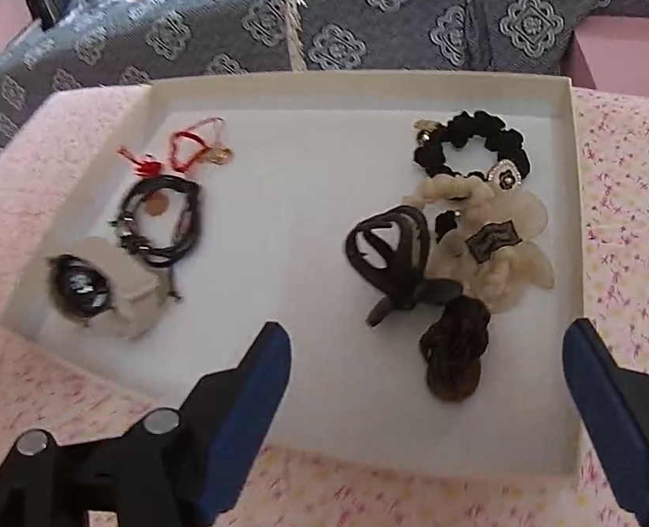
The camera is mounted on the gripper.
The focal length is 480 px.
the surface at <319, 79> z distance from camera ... 0.32 metres
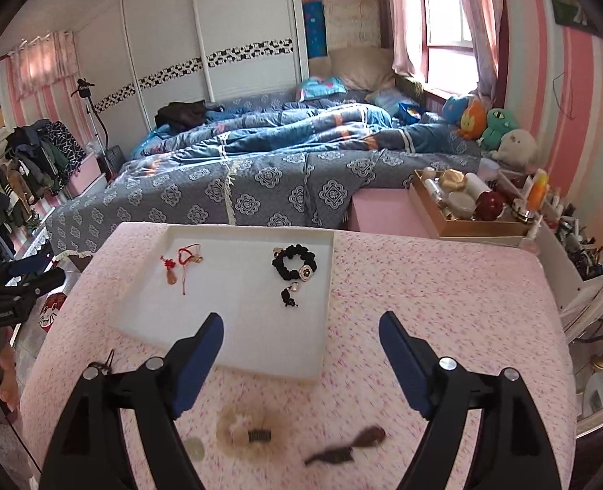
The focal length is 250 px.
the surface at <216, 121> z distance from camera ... 1.84 metres
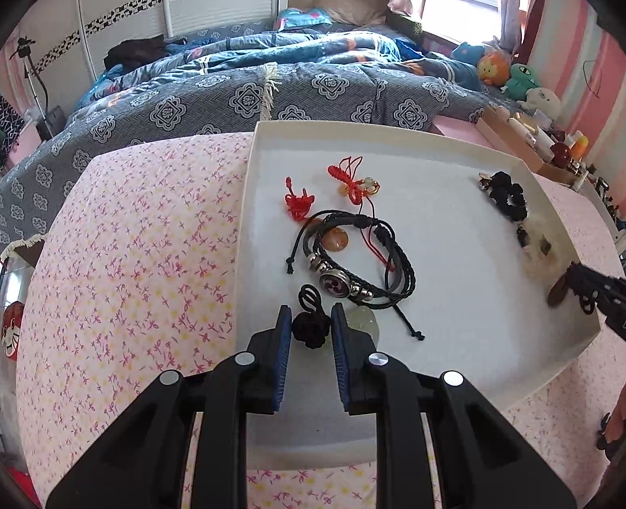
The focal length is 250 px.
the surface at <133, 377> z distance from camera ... 0.11 metres
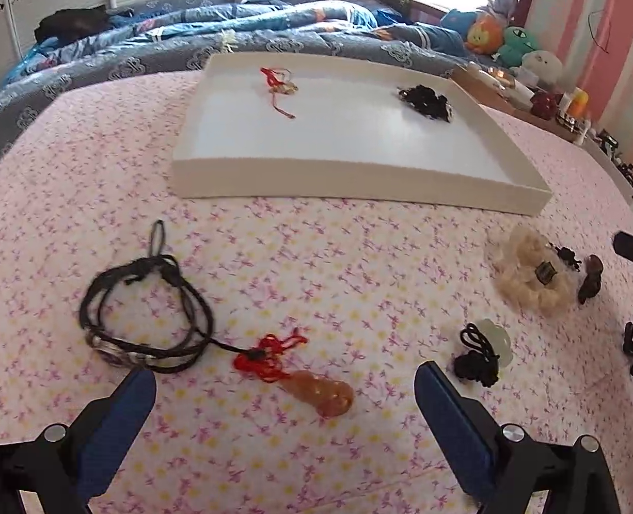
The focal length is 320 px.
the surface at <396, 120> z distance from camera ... 0.32 metres
